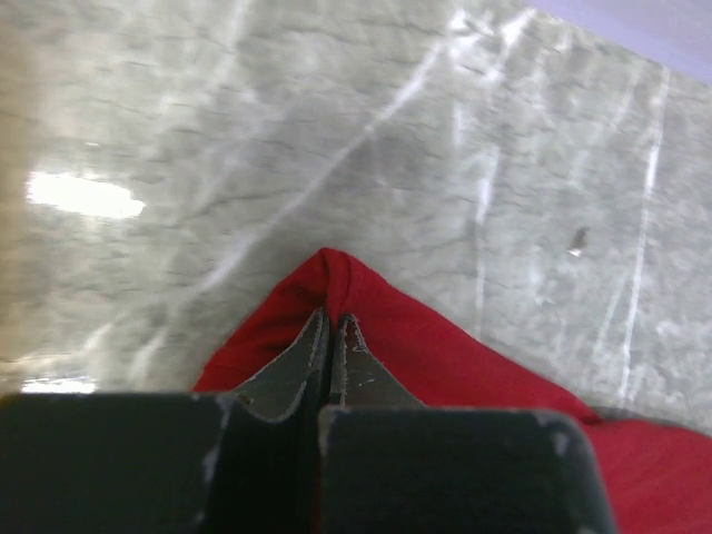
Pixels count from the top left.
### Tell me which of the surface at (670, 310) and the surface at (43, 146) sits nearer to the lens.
the surface at (43, 146)

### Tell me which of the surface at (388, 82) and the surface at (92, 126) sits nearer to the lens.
the surface at (92, 126)

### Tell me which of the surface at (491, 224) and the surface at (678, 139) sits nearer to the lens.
the surface at (491, 224)

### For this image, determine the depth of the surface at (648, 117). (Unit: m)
0.208 metres

